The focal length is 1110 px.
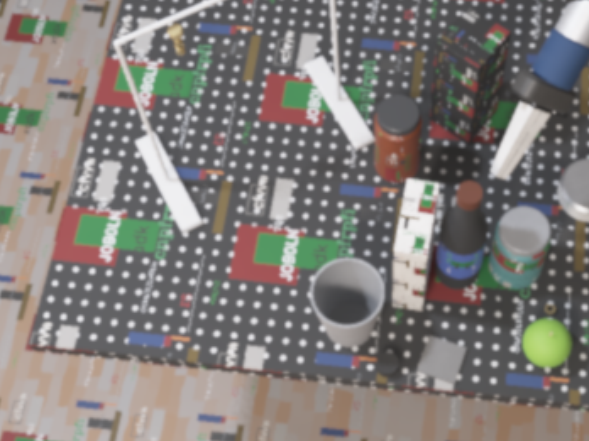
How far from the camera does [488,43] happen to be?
1399 millimetres

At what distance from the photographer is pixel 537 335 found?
54.34 inches

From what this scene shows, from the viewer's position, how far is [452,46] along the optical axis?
140.0cm

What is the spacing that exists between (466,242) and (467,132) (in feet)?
0.814

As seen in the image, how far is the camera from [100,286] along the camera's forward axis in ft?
4.957

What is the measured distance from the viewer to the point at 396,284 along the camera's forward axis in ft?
4.582

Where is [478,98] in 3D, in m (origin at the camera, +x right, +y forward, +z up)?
(0.245, 1.462, 0.163)

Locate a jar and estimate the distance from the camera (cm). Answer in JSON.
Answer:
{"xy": [520, 247], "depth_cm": 136.2}

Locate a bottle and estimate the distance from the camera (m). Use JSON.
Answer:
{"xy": [462, 239], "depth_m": 1.336}

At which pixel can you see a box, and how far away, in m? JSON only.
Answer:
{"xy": [467, 75], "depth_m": 1.415}

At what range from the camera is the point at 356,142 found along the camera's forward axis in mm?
1564

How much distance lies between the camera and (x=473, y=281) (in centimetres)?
146.1

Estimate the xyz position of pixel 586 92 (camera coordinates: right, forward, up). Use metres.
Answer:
(0.427, 1.588, 0.188)

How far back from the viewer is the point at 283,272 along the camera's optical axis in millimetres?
1500

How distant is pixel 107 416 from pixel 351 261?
0.926 meters
